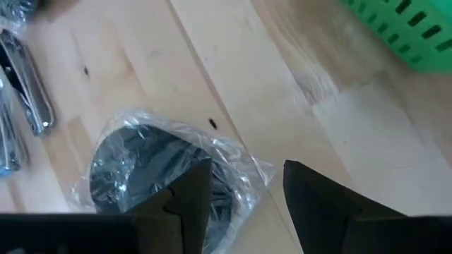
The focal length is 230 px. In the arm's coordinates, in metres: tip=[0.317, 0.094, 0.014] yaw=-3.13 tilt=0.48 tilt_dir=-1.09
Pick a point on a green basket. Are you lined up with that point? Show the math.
Green basket: at (410, 22)
Where the gripper would land: (254, 162)
Offset right in the image ≈ 0.067 m
Offset up in the image ≈ 0.060 m
Image right, in the arm's axes = (cos(yaw), sin(yaw)) = (cos(-3.13), sin(-3.13)) = (-1.000, -0.012)
Image up, in the arm's axes = (-sin(yaw), cos(yaw)) = (0.012, -1.000)
Move = offset right × image right + offset up × image up = 0.067 × (-1.000, -0.012) + 0.060 × (0.012, -1.000) = (-0.066, -0.061) m
New position = tip + move = (0.317, 0.094) + (-0.066, -0.061) = (0.251, 0.033) m
Distance to move = √((-0.066)² + (-0.061)²) = 0.090 m
Lined up (within 0.02 m)? 0.090 ≥ 0.02, so no
